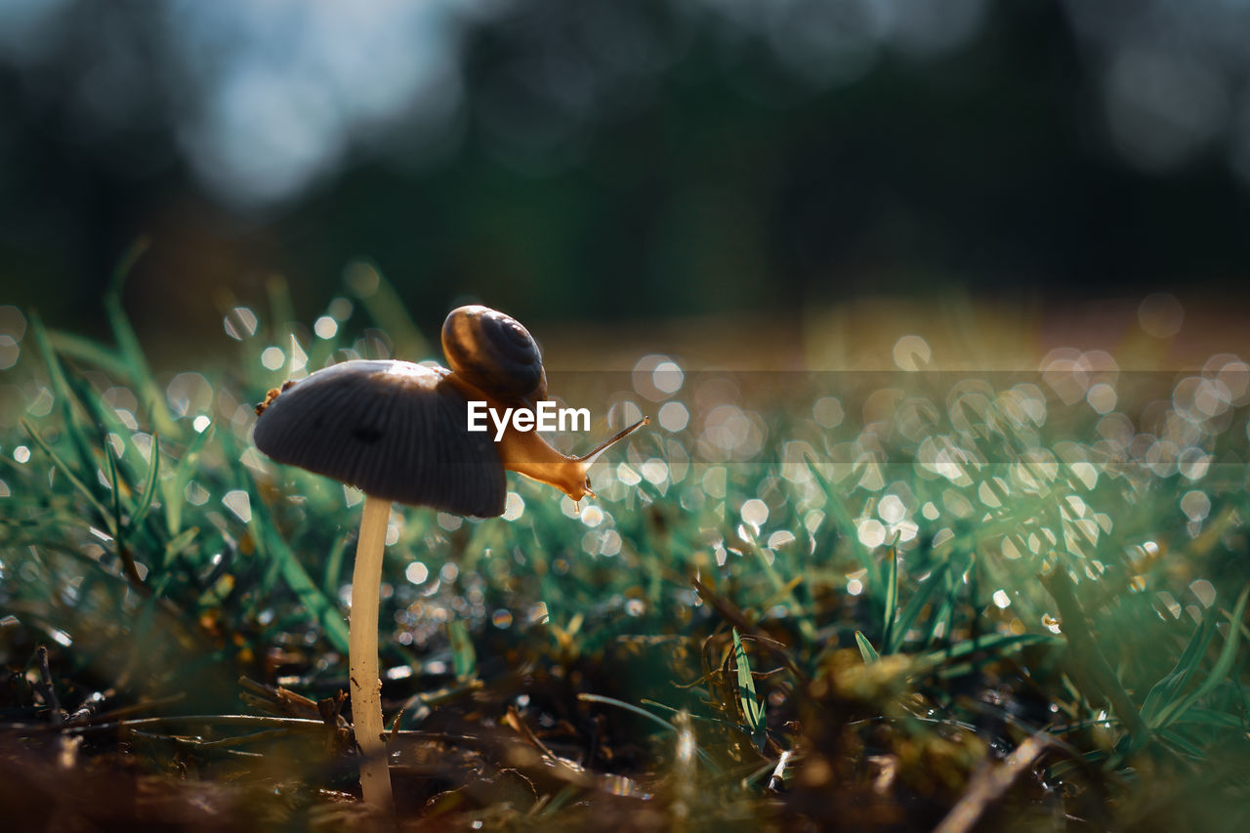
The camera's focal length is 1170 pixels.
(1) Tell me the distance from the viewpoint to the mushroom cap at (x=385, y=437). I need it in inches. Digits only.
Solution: 5.3
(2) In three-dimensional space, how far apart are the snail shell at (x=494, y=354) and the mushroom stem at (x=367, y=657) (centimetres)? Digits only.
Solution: 3.9
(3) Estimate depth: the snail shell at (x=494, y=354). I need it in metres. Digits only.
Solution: 0.138
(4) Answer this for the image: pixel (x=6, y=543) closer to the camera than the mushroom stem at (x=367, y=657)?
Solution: no
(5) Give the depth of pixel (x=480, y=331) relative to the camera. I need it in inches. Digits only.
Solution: 5.4
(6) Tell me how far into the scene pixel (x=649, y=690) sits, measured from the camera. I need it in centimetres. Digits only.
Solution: 17.5
